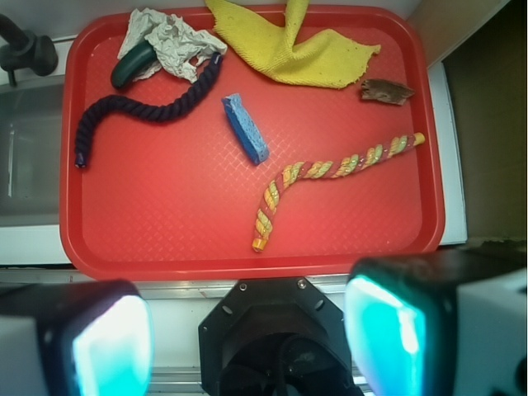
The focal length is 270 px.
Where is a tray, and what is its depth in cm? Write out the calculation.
Location: (166, 232)
Edges: (61, 152), (435, 133)
Apparent size = √((435 − 61)² + (152 − 133)²) = 374 px
True size ≈ 41.3 cm
Depth = focal length × true size ÷ apparent size = 270 × 41.3 ÷ 374 = 29.8 cm
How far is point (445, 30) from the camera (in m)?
0.26
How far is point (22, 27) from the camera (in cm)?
28.6
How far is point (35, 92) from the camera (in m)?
0.30
